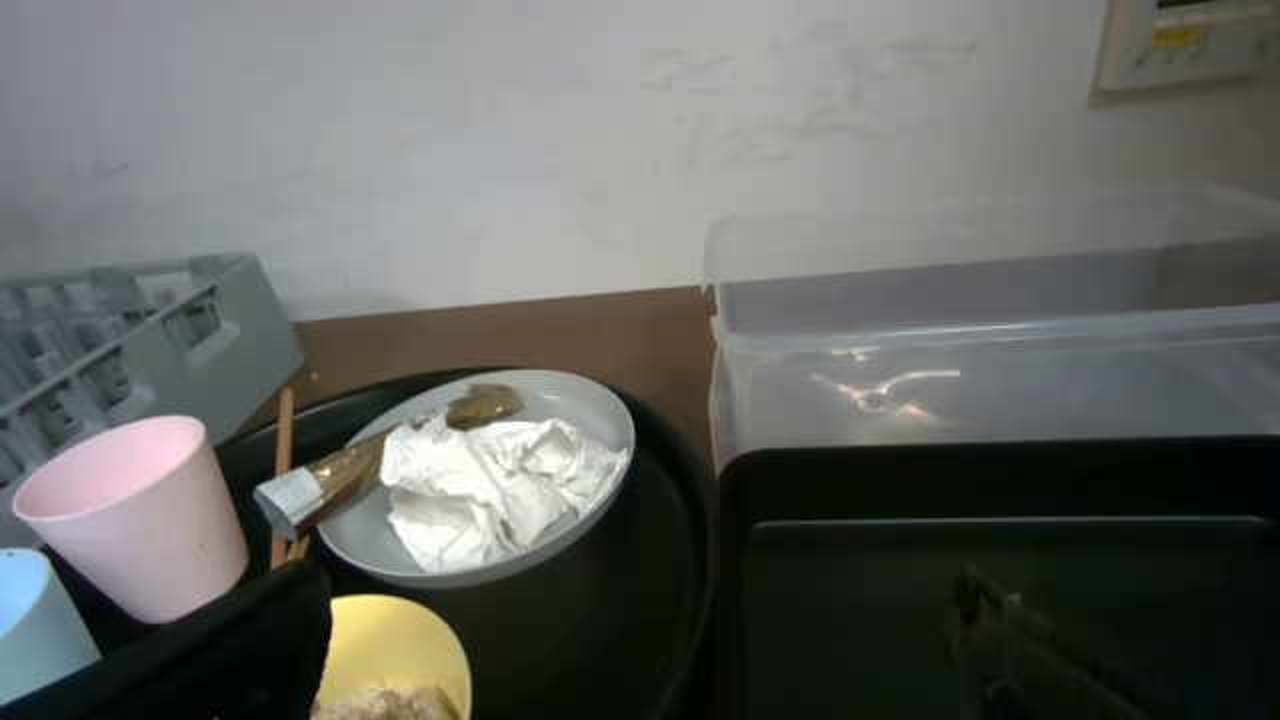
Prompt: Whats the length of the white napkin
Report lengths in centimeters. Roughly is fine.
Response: close to 11 centimeters

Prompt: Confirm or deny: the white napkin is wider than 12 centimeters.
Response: No.

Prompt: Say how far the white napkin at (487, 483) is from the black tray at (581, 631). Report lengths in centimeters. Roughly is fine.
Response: It comes to 8 centimeters.

